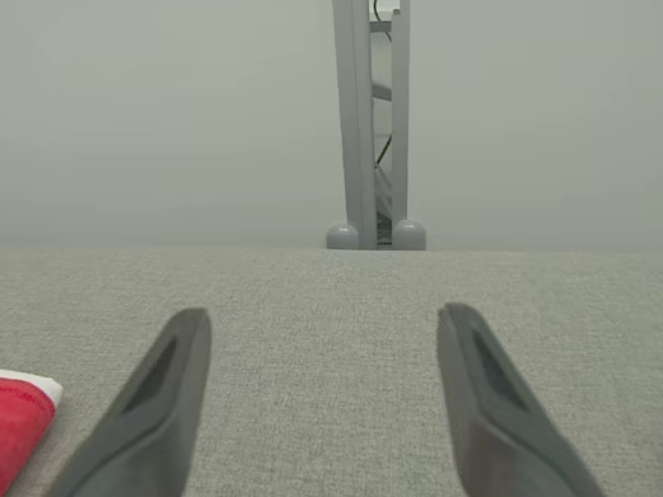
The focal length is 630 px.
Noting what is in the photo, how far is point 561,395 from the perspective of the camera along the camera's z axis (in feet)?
0.96

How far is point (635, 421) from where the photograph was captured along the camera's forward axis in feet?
0.91

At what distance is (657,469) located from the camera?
0.25m

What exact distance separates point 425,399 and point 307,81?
300mm

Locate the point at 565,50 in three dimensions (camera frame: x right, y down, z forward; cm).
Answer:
(18.2, -15.5, 48.5)

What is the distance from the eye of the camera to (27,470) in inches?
10.46

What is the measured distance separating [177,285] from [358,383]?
0.15 meters

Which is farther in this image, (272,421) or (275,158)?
(275,158)

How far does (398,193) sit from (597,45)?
0.20m

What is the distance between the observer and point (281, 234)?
58.5 cm

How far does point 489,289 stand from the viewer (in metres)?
0.38

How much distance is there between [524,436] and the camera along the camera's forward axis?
8.3cm

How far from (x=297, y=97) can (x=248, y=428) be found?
0.31m

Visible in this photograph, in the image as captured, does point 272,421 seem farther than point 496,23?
No

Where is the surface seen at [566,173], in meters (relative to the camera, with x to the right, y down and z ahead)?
(0.201, -0.064, 0.539)

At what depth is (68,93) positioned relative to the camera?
1.730ft

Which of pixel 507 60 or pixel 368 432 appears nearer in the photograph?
pixel 368 432

